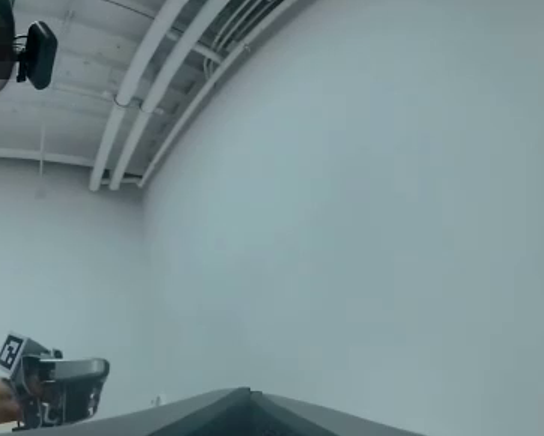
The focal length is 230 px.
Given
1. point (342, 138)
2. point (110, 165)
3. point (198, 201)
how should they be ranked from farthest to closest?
point (110, 165)
point (198, 201)
point (342, 138)

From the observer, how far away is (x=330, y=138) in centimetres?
107.8

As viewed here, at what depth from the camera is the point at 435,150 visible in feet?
2.554

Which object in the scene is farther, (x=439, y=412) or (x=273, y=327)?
(x=273, y=327)

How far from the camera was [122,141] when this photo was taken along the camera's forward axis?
236.2cm

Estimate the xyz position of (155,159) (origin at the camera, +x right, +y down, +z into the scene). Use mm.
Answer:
(-1160, -634, 2158)

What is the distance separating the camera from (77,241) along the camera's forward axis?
182.7cm

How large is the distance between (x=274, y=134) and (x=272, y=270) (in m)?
0.770

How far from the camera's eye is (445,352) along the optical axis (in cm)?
59.7

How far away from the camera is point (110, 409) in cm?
123.1

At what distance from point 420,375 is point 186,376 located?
1733 millimetres

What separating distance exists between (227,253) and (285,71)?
1195mm

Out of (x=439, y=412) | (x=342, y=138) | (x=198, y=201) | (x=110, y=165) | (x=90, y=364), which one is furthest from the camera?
(x=110, y=165)

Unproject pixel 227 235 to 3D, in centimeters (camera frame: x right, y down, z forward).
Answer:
(-28.6, 11.0, 142.5)

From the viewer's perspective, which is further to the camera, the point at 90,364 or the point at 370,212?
the point at 370,212

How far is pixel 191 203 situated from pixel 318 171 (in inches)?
43.87

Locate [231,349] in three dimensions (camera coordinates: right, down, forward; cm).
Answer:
(-24.6, 81.2, 122.5)

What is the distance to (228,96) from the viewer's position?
66.71 inches

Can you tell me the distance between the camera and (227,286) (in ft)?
4.421

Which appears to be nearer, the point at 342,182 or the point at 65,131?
the point at 342,182

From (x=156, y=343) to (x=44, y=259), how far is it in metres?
1.429

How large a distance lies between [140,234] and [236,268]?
5.493 ft

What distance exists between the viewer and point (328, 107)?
1.113 m
